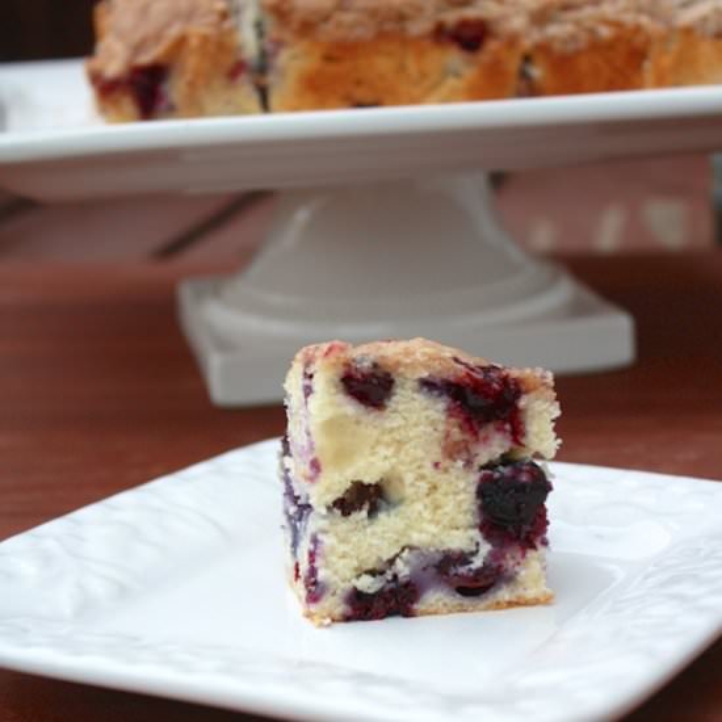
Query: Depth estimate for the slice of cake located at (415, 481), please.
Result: 21.8 inches
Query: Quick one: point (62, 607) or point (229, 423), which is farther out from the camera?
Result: Point (229, 423)
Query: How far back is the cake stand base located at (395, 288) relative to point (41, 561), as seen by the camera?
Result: 8.3 inches
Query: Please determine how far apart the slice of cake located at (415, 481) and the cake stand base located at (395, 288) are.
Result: 8.8 inches
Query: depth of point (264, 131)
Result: 26.5 inches
